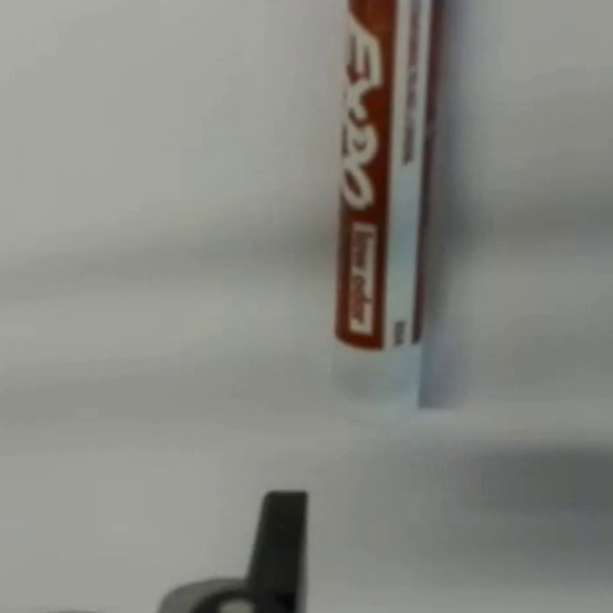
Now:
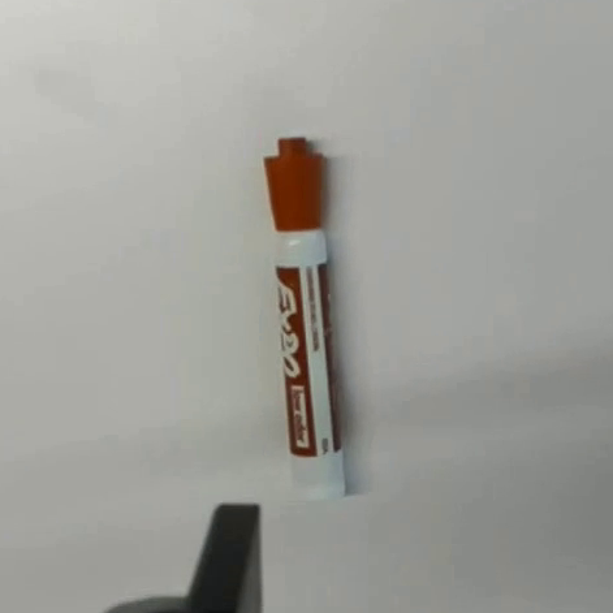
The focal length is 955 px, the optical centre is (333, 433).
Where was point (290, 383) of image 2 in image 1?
[352, 217]
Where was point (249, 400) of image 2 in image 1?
[273, 239]
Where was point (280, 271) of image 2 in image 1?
[359, 0]
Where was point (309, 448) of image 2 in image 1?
[371, 335]
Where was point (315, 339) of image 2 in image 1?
[408, 140]
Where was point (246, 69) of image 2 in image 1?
out of view
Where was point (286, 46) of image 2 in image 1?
out of view
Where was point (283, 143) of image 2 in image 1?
out of view
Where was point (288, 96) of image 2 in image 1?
out of view
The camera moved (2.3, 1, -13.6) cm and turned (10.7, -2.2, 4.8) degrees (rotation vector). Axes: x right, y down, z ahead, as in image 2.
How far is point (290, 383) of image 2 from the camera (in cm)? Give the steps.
Same point in image 1: (352, 217)
Lens distortion: small
With the camera's turn undone = (352, 217) rotated by (-10.7, 2.2, -4.8) degrees = (378, 396)
Shift in x = 378 − 290 = 88 px
Pixels from centre = 378 − 333 = 45 px
Depth = (focal length × move right − pixels from centre × move ahead) ÷ shift = (955 × 2.3 − 45 × (-13.6)) ÷ 88 = (2196.5 − (-612)) ÷ 88 = 2808.5 ÷ 88 = 31.9 cm
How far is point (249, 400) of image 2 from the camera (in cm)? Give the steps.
Same point in image 1: (273, 239)
Lens distortion: small
With the camera's turn undone = (273, 239) rotated by (-10.7, 2.2, -4.8) degrees = (302, 424)
Shift in x = 302 − 249 = 53 px
Pixels from centre = 302 − 333 = -31 px
Depth = (focal length × move right − pixels from centre × move ahead) ÷ shift = (955 × 2.3 − (-31) × (-13.6)) ÷ 53 = (2196.5 − 421.6) ÷ 53 = 1774.9 ÷ 53 = 33.5 cm
